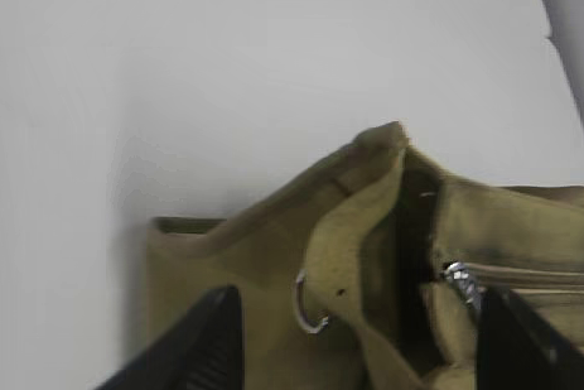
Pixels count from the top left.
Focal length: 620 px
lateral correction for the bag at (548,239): right
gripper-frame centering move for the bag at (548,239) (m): 0.102 right / 0.081 down
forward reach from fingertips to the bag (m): 0.194
